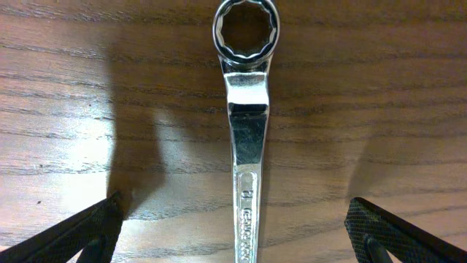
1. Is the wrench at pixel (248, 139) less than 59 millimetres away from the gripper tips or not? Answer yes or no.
Yes.
